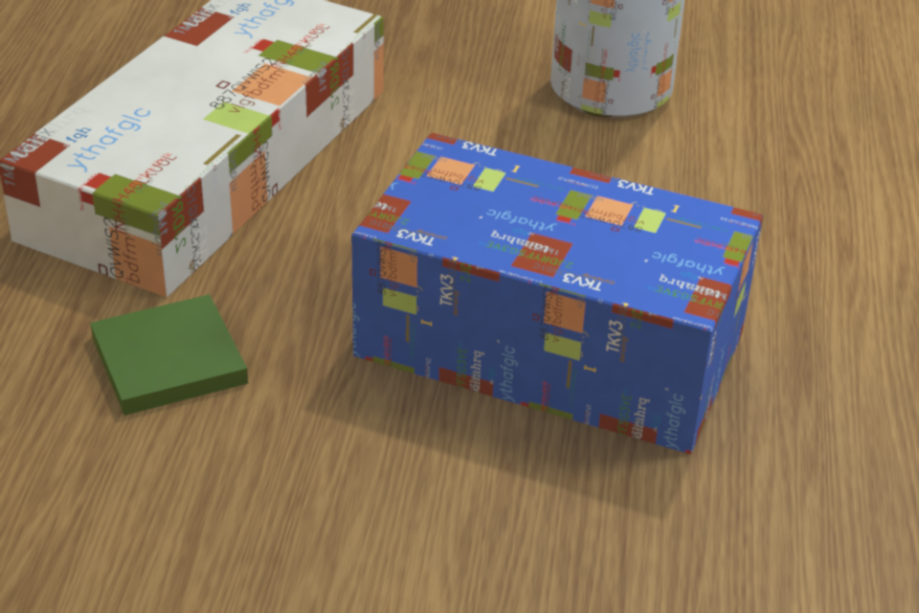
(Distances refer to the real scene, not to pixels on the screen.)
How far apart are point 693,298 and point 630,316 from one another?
27 millimetres

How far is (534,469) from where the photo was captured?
0.680 meters

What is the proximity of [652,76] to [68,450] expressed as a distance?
0.378 meters

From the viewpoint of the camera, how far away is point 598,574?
637 mm

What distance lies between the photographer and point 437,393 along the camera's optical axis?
715mm

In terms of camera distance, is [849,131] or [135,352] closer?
[135,352]

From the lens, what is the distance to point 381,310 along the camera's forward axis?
0.709 m

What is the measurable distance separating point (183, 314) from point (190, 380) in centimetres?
4.5

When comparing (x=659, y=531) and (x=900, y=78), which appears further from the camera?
(x=900, y=78)

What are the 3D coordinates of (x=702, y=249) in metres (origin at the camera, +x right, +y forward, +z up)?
(0.102, 0.687, 0.024)

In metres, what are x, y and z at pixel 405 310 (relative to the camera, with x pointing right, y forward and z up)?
(-0.023, 0.703, -0.002)

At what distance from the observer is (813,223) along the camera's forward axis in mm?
823

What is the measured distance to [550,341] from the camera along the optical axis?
682 millimetres

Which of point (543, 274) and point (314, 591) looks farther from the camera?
point (543, 274)

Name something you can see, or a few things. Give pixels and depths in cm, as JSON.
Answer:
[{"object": "tile", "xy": [168, 353], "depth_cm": 71.7}]

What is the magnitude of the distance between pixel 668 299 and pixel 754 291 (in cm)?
13.0

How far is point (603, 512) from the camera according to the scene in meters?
0.662

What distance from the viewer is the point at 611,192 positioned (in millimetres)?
718
